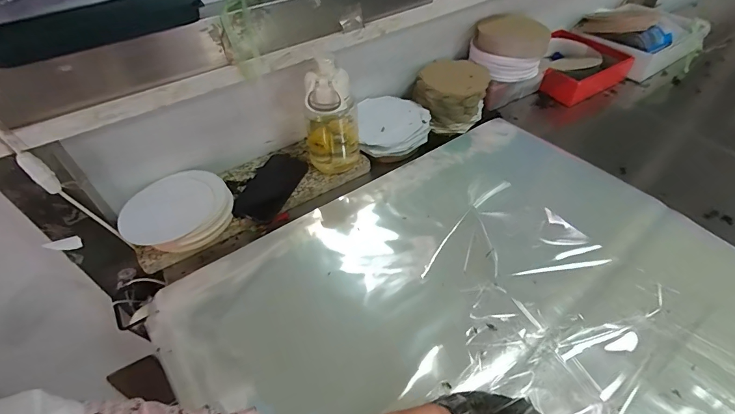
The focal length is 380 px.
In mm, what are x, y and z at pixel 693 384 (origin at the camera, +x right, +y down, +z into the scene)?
(381, 207, 444)

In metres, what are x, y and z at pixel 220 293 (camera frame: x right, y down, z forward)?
(-0.216, 0.127, 0.559)

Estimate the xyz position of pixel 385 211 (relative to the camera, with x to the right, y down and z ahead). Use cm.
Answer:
(2.9, 0.8, 62.6)

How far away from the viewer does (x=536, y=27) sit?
0.76 metres

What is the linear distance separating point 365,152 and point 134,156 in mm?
378

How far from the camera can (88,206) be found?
537mm

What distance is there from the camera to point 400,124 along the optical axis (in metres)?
0.73

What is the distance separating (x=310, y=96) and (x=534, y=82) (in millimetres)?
602

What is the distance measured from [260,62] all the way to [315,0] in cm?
12.4

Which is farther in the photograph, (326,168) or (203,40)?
(326,168)

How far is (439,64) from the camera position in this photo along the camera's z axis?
0.79 meters

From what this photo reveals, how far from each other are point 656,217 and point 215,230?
2.280 ft

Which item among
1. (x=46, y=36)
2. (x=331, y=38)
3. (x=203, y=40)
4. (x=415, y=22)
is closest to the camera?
(x=46, y=36)

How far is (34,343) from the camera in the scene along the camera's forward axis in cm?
71.0

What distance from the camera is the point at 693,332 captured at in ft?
1.59

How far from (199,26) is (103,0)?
0.10 metres

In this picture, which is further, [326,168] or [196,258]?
[326,168]

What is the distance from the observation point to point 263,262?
57.3 centimetres

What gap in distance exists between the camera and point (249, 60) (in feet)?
1.75

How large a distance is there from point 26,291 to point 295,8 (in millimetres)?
645

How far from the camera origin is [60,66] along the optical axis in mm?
422

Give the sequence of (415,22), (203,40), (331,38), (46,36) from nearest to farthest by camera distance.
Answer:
(46,36), (203,40), (331,38), (415,22)

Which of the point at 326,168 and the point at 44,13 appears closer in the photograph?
the point at 44,13
